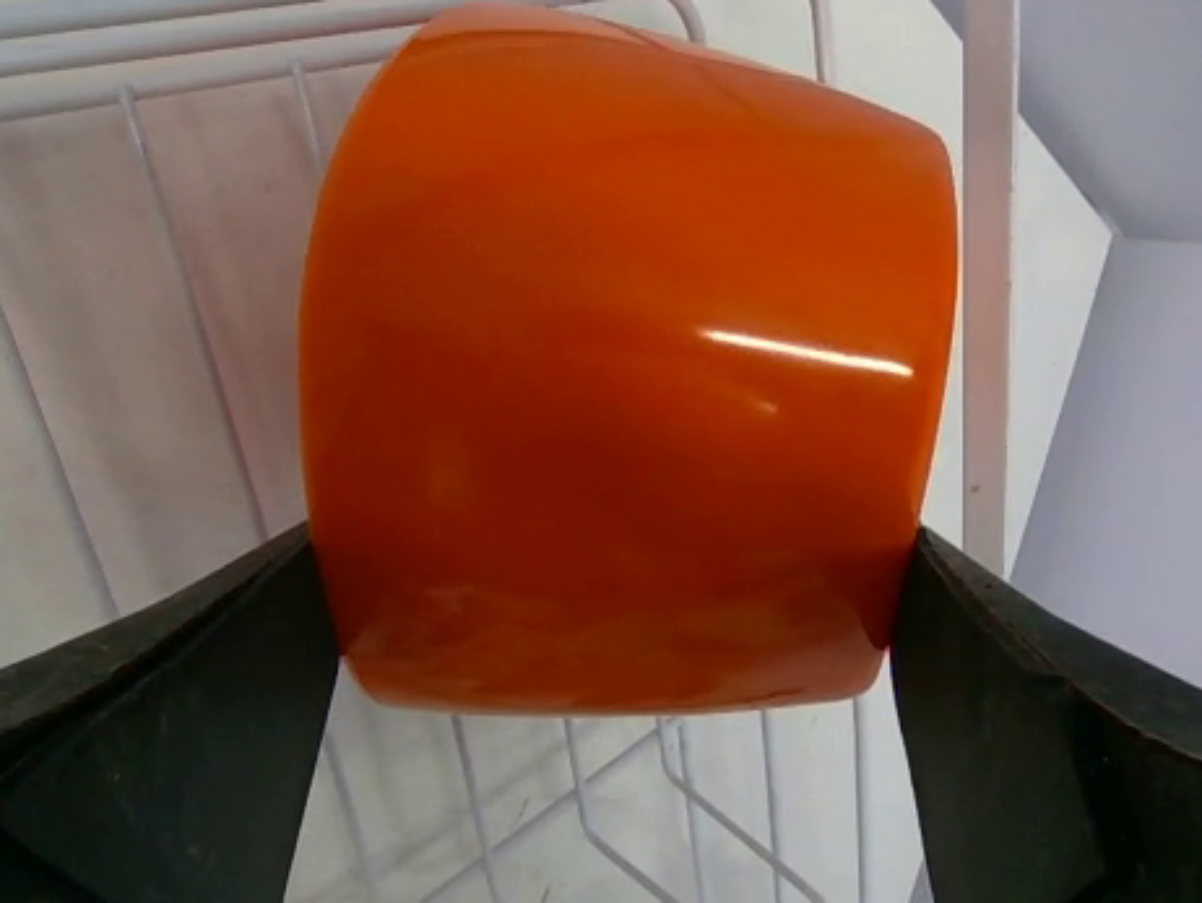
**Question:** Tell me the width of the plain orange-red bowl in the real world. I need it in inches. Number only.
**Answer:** 3.1

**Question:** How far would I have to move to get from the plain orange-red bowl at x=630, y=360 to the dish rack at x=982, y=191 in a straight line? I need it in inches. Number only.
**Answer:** 4.1

